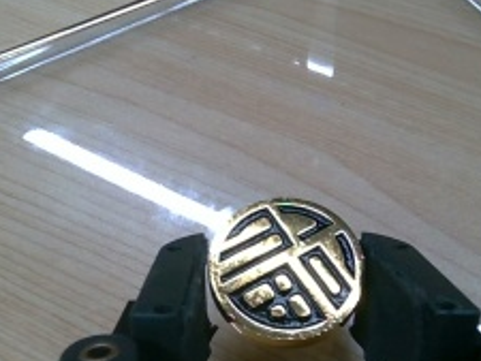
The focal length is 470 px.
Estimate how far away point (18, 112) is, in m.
0.16
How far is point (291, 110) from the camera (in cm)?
15.3
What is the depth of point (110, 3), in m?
0.18
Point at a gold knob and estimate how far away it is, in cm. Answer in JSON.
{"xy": [285, 257], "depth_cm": 9.0}
